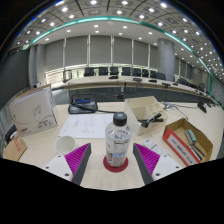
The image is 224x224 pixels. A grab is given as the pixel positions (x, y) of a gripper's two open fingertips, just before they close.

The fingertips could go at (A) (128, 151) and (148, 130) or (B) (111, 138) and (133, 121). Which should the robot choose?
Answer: B

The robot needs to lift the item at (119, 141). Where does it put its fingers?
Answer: [[101, 127], [137, 128]]

